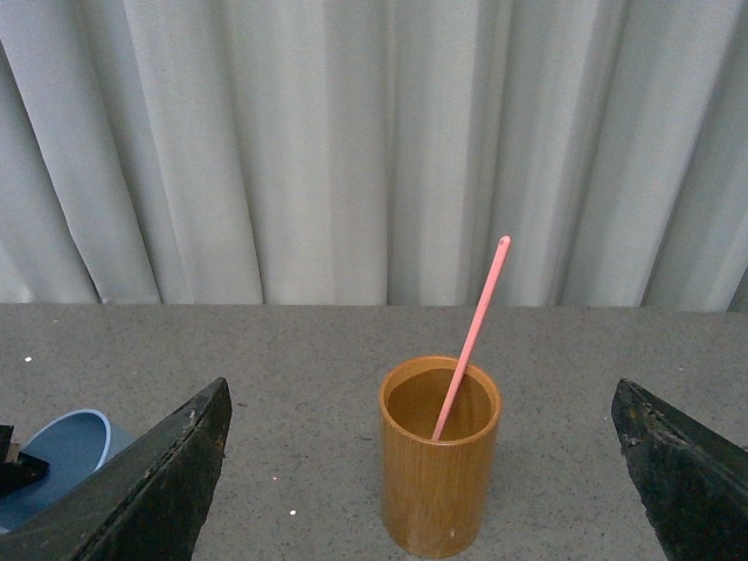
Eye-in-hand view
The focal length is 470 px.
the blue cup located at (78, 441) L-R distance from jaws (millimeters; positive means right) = -235
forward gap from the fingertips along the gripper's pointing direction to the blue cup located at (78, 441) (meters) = 0.17
